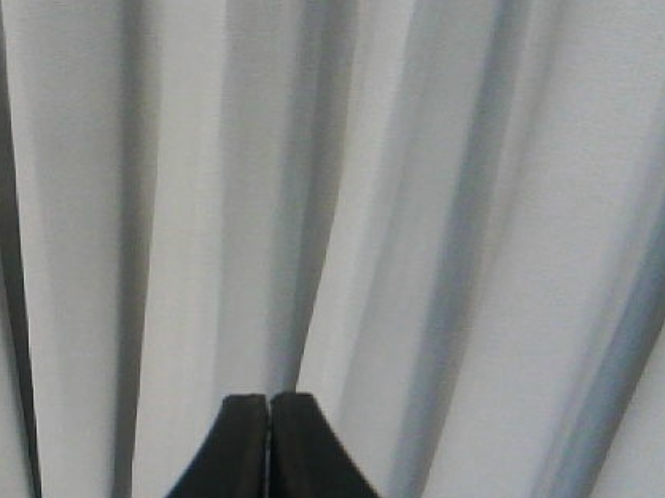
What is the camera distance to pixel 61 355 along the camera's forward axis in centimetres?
59.0

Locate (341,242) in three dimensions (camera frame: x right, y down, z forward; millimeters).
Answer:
(6, -4, 510)

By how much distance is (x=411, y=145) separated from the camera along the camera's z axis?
1.566 ft

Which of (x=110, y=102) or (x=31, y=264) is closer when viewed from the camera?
(x=110, y=102)

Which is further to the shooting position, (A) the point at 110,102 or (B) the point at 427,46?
(A) the point at 110,102

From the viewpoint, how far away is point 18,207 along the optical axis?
53.4cm

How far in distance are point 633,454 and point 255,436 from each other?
54.4 cm

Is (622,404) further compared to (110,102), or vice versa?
(622,404)

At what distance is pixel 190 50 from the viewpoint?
463 millimetres

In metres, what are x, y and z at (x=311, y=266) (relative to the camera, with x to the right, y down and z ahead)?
(-0.015, 0.013, 0.561)

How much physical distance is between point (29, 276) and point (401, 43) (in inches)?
12.39

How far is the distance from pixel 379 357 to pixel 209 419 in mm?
143

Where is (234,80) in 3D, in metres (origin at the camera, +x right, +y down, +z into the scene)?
(-0.058, -0.100, 0.465)

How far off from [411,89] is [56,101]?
22.2 cm

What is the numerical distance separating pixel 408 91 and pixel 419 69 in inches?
0.53

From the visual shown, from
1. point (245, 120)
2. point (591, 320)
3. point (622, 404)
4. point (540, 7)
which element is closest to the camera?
point (540, 7)

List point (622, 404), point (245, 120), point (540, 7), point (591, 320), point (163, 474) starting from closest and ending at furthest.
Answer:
point (540, 7), point (245, 120), point (591, 320), point (622, 404), point (163, 474)

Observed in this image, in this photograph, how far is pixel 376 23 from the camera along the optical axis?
448 millimetres

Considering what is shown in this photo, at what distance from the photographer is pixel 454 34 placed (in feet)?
1.461

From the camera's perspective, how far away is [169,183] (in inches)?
20.23

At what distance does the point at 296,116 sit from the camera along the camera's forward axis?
49.0 centimetres

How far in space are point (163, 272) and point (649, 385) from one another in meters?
0.342

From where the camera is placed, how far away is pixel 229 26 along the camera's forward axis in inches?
17.62
